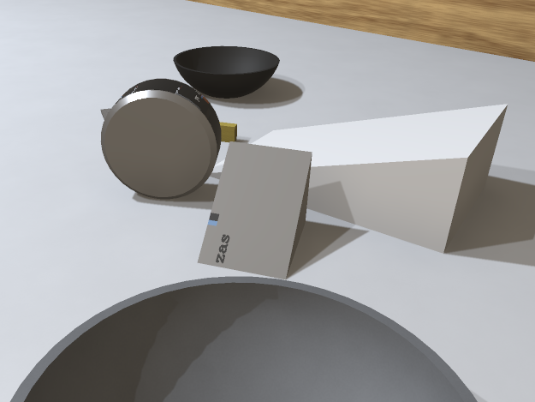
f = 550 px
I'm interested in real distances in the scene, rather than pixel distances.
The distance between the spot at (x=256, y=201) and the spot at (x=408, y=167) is 99 mm.
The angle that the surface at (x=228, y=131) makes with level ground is 89°.
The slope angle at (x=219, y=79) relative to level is 66°.
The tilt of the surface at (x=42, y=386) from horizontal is 81°.
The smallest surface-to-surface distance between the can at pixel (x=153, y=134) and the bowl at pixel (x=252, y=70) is 175 mm.
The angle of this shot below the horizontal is 29°.
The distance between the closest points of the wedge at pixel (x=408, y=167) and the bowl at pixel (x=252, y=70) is 78 mm.
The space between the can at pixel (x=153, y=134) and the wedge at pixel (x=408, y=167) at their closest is 16 mm.
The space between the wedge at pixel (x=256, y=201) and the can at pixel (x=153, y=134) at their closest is 14 mm.
